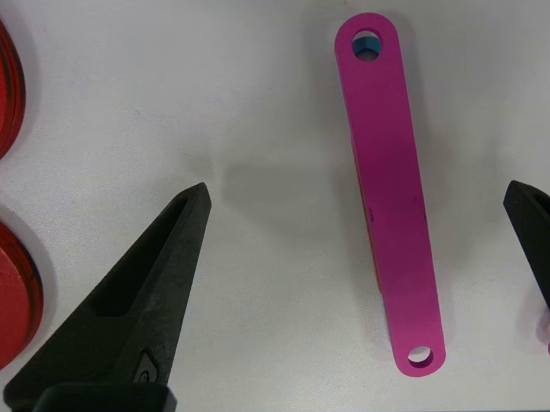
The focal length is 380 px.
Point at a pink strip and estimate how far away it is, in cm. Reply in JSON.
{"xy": [373, 81], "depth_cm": 11.7}
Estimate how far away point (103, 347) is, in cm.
6.7
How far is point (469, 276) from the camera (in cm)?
14.7
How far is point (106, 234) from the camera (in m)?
0.13
